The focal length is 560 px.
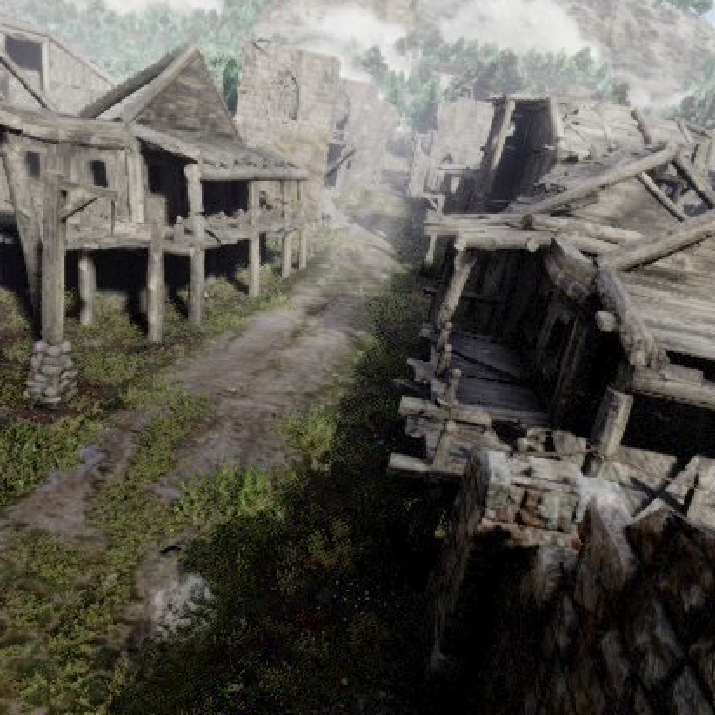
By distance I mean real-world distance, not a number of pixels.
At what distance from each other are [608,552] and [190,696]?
5.48 metres

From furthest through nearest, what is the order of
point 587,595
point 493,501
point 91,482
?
1. point 91,482
2. point 493,501
3. point 587,595

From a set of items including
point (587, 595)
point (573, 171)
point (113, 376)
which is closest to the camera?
point (587, 595)

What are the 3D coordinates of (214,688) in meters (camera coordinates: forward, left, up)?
(6.91, 1.61, -3.82)

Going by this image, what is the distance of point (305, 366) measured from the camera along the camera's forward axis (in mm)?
16602

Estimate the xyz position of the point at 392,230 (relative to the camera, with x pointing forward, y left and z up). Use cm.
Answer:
(4342, -289, 1014)

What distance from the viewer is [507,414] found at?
1066cm

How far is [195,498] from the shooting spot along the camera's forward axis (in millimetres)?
9670

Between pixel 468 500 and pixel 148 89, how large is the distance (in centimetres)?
1813

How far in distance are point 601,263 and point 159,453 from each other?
29.5 feet

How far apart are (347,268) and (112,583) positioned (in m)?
24.1

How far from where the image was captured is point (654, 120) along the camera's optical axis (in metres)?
27.7

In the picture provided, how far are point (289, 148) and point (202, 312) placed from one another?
20.1 m

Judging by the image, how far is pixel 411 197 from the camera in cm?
6044

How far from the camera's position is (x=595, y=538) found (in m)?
3.73

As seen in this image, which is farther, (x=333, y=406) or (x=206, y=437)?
(x=333, y=406)

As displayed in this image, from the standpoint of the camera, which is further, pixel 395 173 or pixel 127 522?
pixel 395 173

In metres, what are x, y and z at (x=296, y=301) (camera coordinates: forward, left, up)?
(22.95, 2.39, 2.34)

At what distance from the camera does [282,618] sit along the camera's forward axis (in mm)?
8122

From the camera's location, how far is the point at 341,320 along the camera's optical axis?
844 inches

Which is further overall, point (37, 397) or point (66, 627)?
point (37, 397)

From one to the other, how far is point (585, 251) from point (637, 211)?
10.6 meters

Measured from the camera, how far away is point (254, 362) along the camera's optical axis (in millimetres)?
16242
